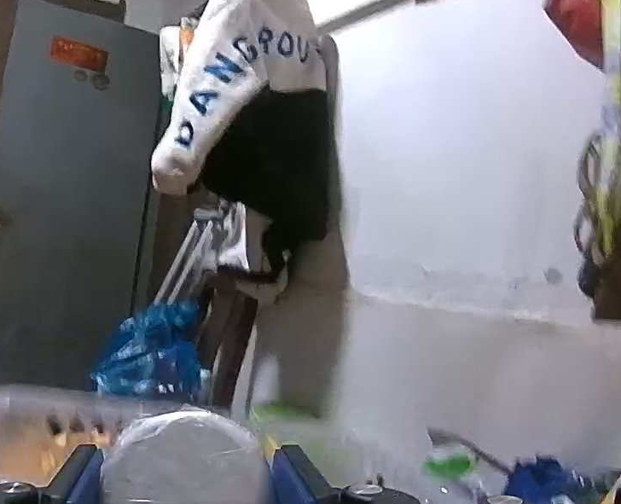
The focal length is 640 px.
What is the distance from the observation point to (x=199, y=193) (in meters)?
2.553

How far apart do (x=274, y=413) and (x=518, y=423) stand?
0.636 metres

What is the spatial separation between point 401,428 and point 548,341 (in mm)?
394

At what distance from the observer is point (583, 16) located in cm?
80.4

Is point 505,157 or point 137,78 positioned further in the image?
point 137,78

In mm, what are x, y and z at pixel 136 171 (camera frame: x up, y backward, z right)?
(377, -2834, -791)

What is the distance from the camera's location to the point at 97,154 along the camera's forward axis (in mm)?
2722

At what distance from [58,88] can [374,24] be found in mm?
1642

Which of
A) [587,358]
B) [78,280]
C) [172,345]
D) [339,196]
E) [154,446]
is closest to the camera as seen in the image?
[154,446]

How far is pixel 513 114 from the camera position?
1.160 m

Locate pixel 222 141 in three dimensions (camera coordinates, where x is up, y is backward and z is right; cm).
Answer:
(25.1, -141.2, -19.4)

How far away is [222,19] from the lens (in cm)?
140.3

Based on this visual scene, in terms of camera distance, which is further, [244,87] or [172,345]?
[172,345]

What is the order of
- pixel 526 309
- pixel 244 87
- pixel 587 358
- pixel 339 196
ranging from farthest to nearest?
pixel 339 196
pixel 244 87
pixel 526 309
pixel 587 358

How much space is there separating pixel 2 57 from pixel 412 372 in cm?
224.0

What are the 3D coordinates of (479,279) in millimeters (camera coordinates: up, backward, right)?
(-46, -1179, 323)

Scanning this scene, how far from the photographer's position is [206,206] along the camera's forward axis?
2.161 m

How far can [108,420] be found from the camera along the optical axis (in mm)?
409

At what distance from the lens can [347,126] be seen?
1.606m

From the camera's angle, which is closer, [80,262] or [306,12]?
[306,12]

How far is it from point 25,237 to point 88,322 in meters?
0.488

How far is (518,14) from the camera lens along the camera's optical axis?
1167 millimetres

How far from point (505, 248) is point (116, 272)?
2.084m
